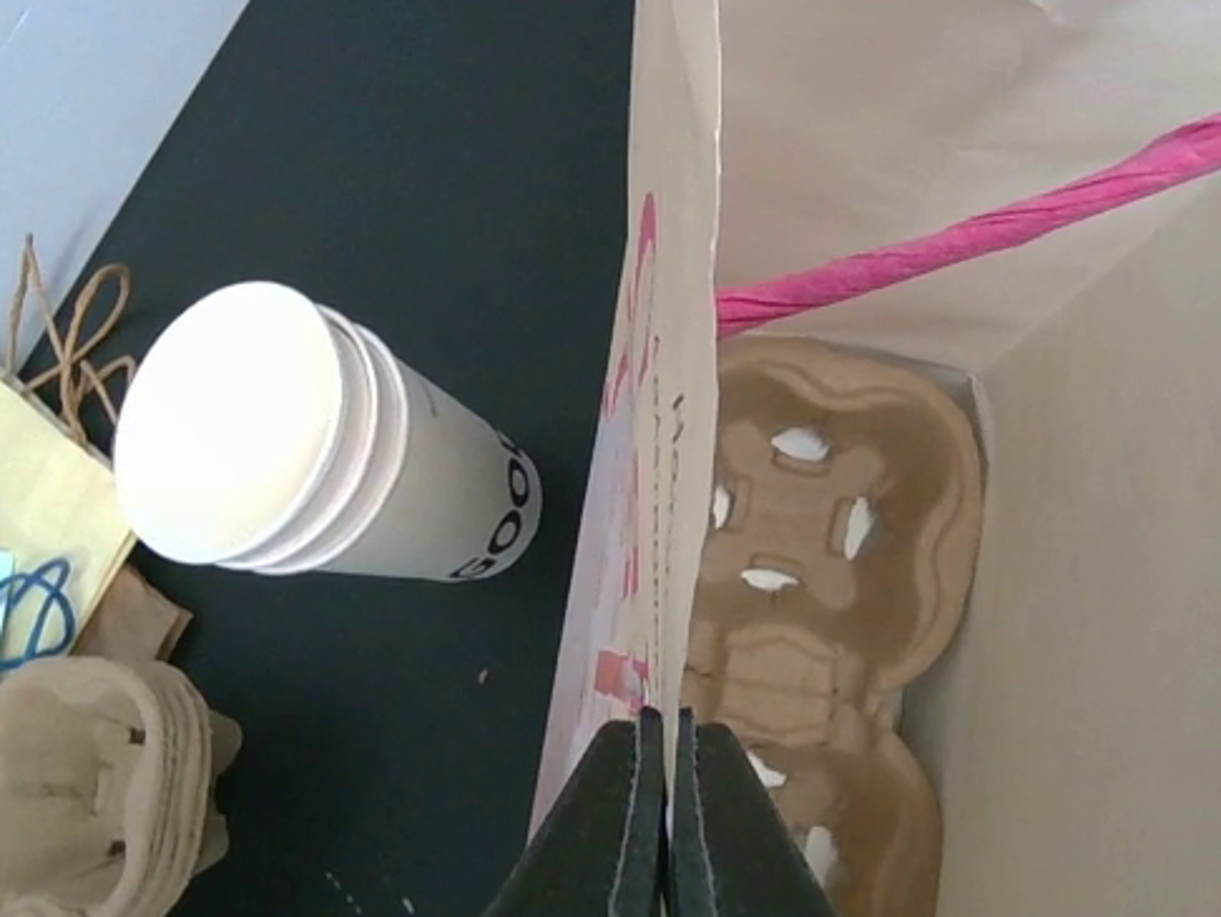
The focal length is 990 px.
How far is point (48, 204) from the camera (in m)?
0.568
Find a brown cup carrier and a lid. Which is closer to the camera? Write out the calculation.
Brown cup carrier: at (86, 827), depth ≈ 41.8 cm
Lid: at (232, 413), depth ≈ 29.5 cm
Comparison: 29.5 < 41.8
Closer: lid
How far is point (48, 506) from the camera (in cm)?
49.5
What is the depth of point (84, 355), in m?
0.554
